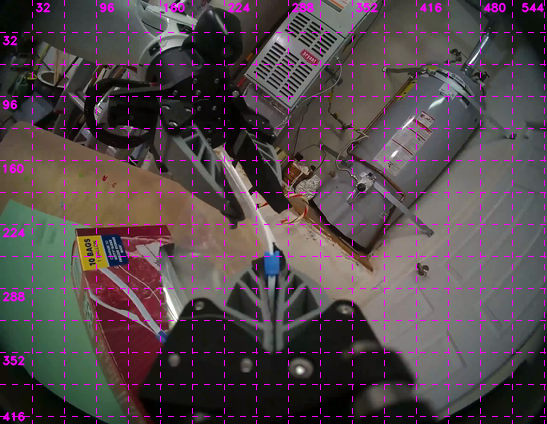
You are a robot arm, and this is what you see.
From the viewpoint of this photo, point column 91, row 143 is 0.9 m away.
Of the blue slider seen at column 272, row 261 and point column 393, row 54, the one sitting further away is point column 393, row 54.
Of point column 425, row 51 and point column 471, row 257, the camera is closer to point column 471, row 257.
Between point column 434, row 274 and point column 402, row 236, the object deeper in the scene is point column 402, row 236.
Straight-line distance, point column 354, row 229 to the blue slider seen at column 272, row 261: 1.5 m.
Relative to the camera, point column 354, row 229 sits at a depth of 1.4 m.
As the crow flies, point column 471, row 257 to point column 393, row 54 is 1.8 m.
